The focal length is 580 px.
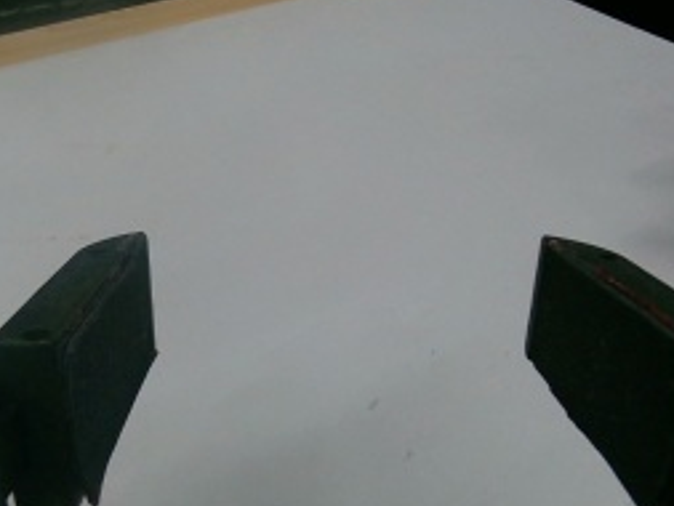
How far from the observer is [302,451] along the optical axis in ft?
0.67

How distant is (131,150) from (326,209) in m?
0.12

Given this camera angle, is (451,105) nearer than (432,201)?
No

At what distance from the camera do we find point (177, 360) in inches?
8.79

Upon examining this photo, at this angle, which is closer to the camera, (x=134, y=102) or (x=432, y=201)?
(x=432, y=201)

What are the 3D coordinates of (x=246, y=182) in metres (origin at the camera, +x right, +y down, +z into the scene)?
(-0.048, -0.037, 0.302)

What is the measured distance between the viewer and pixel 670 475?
0.07m

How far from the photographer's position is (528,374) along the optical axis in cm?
23.7

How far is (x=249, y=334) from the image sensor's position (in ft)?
0.77

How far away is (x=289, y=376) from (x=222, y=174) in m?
0.13

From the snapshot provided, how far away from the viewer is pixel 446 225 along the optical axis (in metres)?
0.29

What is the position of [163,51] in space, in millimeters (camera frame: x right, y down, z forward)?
(-121, -141, 392)

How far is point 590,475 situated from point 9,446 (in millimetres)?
200

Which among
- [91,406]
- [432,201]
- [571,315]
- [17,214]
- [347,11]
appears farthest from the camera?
[347,11]

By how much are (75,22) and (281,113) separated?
22.6 cm

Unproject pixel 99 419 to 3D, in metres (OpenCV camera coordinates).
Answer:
(-0.032, 0.022, 0.075)

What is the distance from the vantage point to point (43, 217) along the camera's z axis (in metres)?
0.27

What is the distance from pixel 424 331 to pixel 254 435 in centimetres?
8.4

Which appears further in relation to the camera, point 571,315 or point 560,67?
point 560,67

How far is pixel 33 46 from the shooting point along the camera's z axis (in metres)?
0.41

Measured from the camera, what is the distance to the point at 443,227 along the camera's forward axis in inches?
11.52

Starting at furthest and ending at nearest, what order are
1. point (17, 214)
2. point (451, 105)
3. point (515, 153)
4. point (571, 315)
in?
point (451, 105) > point (515, 153) > point (17, 214) > point (571, 315)

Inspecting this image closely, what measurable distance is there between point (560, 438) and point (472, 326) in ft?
0.18
